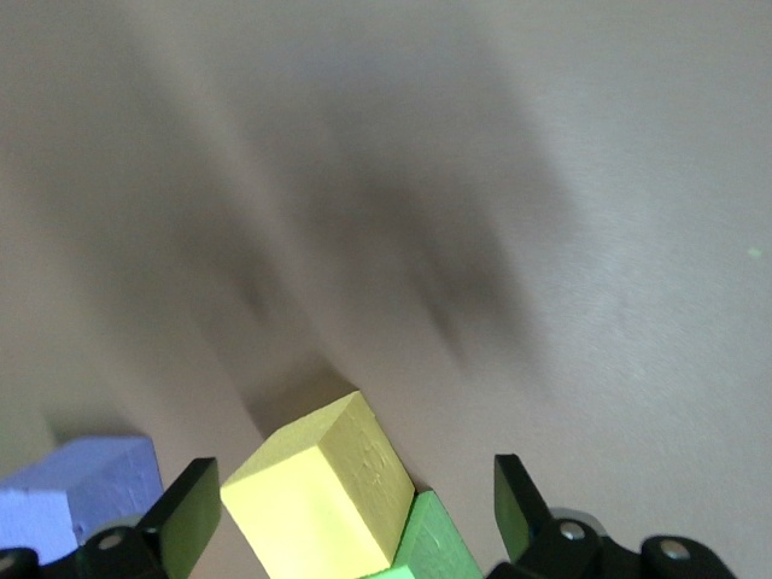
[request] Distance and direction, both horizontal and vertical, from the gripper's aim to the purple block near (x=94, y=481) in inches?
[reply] left: 5.7, down: 2.0
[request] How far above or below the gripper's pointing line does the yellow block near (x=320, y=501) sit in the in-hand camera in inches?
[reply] down: 1.3
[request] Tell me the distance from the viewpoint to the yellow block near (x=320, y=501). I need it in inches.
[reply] 7.8
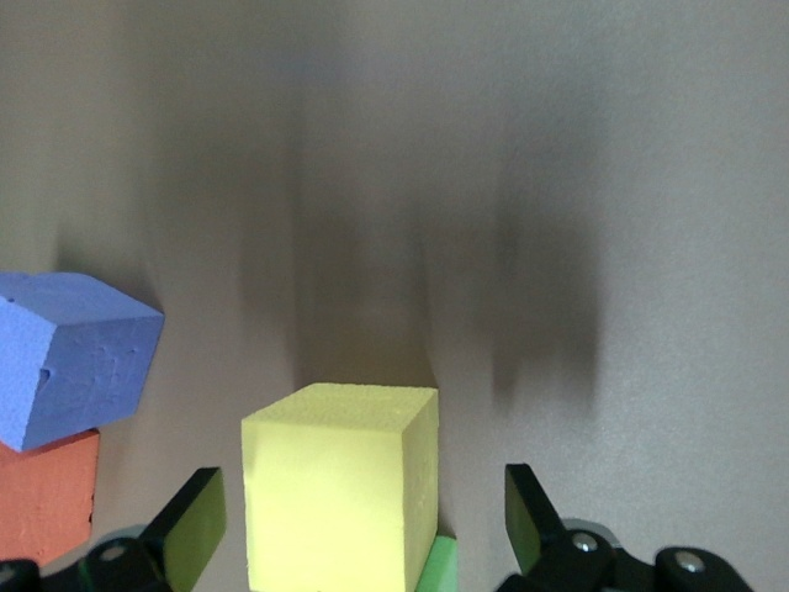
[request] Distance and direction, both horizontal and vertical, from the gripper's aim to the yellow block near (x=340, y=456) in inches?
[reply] left: 0.3, up: 0.5
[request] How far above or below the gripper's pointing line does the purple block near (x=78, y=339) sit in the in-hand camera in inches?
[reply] up: 1.5
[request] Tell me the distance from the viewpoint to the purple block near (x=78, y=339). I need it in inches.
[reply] 7.9
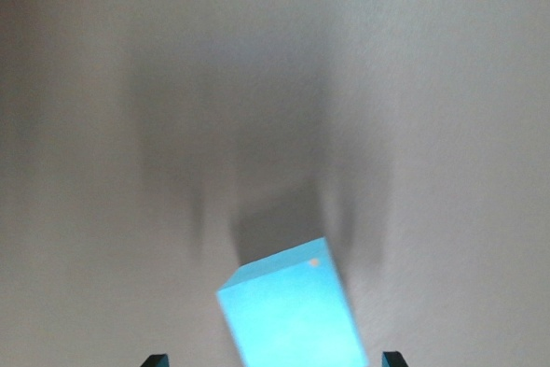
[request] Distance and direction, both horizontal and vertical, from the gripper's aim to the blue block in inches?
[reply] right: 0.1, up: 0.8
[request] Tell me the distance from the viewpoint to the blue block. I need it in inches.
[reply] 6.9
